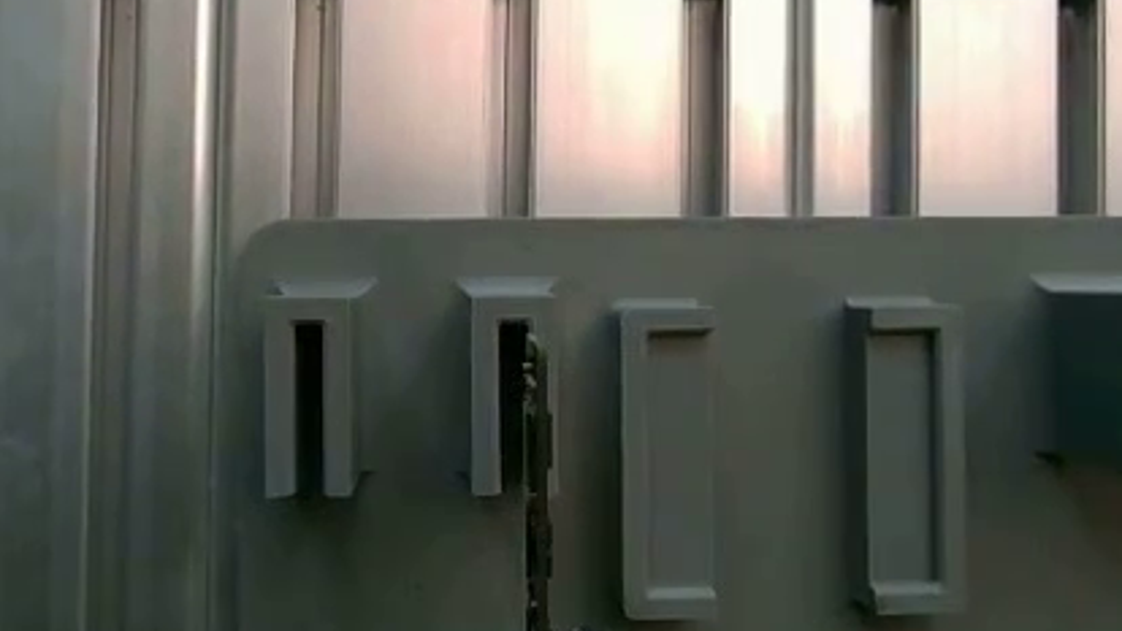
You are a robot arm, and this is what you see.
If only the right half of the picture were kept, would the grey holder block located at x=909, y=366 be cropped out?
no
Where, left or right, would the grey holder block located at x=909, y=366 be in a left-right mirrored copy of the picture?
left
